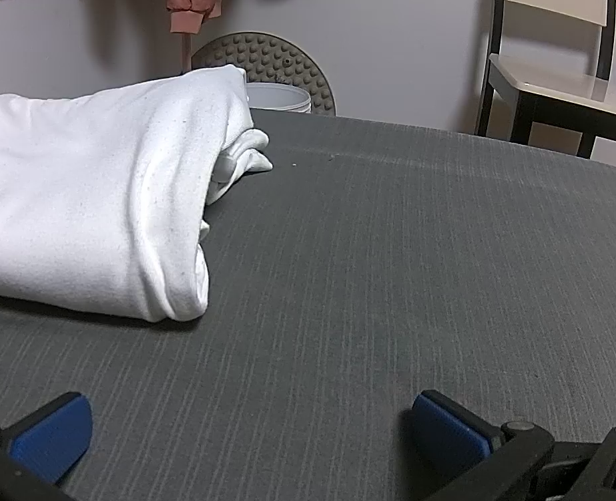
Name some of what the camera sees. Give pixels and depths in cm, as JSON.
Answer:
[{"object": "cream chair", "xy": [563, 38], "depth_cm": 116.9}]

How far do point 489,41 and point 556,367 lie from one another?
1250mm

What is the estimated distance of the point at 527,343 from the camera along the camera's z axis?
161 mm

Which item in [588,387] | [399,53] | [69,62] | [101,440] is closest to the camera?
[101,440]

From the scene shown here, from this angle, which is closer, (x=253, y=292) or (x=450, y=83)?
(x=253, y=292)

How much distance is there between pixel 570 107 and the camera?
2.888 feet

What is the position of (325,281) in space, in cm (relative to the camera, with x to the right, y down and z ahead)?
(0.7, 1.2, 18.5)

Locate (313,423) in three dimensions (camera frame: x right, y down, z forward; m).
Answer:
(0.002, 0.048, 0.131)

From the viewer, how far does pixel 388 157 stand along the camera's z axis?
11.13 inches

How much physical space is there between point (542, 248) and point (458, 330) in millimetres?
82

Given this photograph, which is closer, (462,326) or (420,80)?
(462,326)

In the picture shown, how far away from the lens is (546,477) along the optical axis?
82 mm

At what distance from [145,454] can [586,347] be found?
0.154m

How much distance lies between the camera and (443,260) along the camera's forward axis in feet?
0.657

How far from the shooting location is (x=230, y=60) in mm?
1375

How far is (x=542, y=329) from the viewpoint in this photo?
0.168m

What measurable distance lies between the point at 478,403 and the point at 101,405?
0.113 metres

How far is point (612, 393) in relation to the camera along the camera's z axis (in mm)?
142
